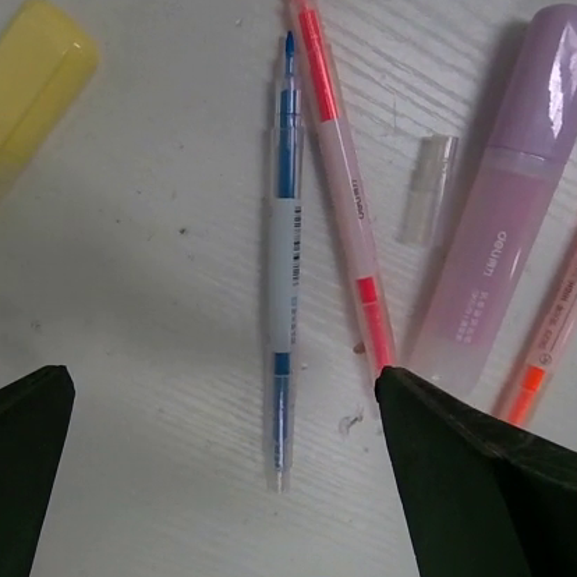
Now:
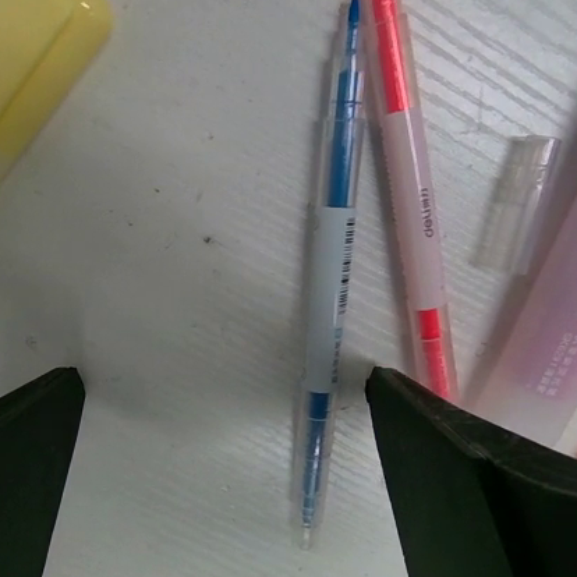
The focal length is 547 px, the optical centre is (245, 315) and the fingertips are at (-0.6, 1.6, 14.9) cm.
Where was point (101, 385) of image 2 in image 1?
[96, 360]
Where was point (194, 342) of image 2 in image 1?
[175, 317]
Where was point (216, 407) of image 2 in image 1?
[195, 371]
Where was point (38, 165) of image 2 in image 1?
[39, 174]
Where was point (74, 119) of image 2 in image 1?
[70, 135]
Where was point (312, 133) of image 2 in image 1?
[263, 139]
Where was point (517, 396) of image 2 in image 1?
[441, 346]
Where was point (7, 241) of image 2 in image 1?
[14, 239]
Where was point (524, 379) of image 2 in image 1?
[446, 332]
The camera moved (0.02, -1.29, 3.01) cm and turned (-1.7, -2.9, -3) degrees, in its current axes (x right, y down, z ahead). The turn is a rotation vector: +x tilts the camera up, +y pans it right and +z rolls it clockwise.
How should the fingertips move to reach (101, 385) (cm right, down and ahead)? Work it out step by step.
Same point in image 1: (96, 360)
Lens distortion: small
Corrected for the turn = (96, 360) rotated by (1.7, 2.9, 3) degrees = (124, 336)
Shift in y = 336 - 385 = -49 px
Pixels from centre = 336 - 315 = 21 px
Depth = (focal length × move down - pixels from centre × move ahead) / shift = (547 × (-1.29) - 21 × 3.01) / (-49) = (-705.63 - 63.21) / (-49) = -768.84 / (-49) = 15.7 cm
Right of the camera = (x - centre x) × depth / focal length = (101 - 245) × 15.7 / 547 = -4.1 cm
Down from the camera = (y - centre y) × depth / focal length = (385 - 315) × 15.7 / 547 = 2.0 cm
Offset = (right, down, depth) - fingertips = (-4.1, 2.0, 15.7) - (-0.6, 1.6, 14.9) = (-3.5, 0.4, 0.8) cm
Between the fingers? maybe
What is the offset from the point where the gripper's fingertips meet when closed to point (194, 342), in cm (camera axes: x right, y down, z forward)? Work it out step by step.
Same point in image 1: (175, 317)
Lens distortion: small
Corrected for the turn = (175, 317) rotated by (1.7, 2.9, 3) degrees = (203, 298)
Shift in y = 298 - 342 = -44 px
Pixels from centre = 298 - 315 = -17 px
Depth = (focal length × move down - pixels from centre × move ahead) / shift = (547 × (-1.29) - (-17) × 3.01) / (-44) = (-705.63 - (-51.17)) / (-44) = -654.46 / (-44) = 14.9 cm
Right of the camera = (x - centre x) × depth / focal length = (194 - 245) × 14.9 / 547 = -1.4 cm
Down from the camera = (y - centre y) × depth / focal length = (342 - 315) × 14.9 / 547 = 0.7 cm
Offset = (right, down, depth) - fingertips = (-1.4, 0.7, 14.9) - (-0.6, 1.6, 14.9) = (-0.8, -0.9, 0.0) cm
Between the fingers? maybe
